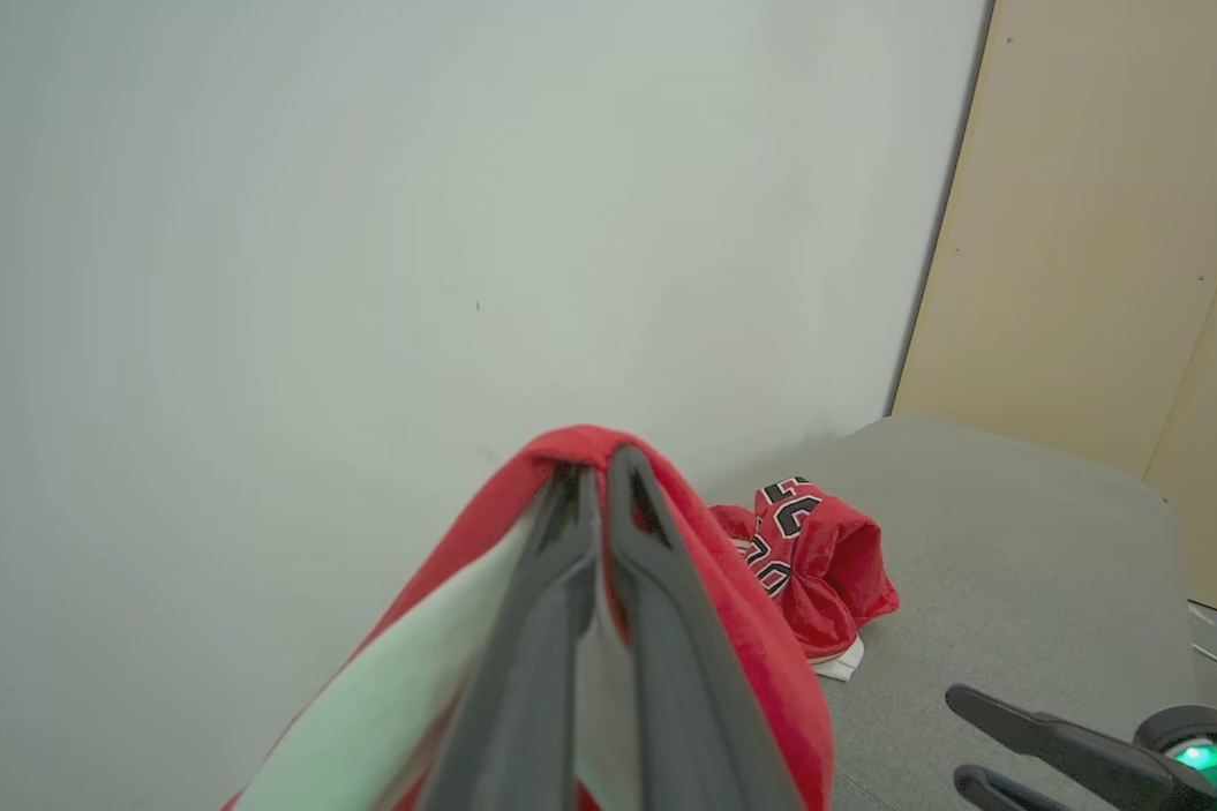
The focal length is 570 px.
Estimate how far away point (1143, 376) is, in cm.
119.0
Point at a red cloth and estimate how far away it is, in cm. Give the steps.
Pixel: (804, 538)
Edge pixels: (772, 485), (863, 624)
Apparent span = √((863 − 772)² + (624 − 485)²) = 166 px
Physical span ≈ 13.9 cm
Distance = focal length × physical span / apparent span = 570 × 13.9 / 166 = 47.7 cm
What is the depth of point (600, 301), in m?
0.688
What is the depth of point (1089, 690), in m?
0.457
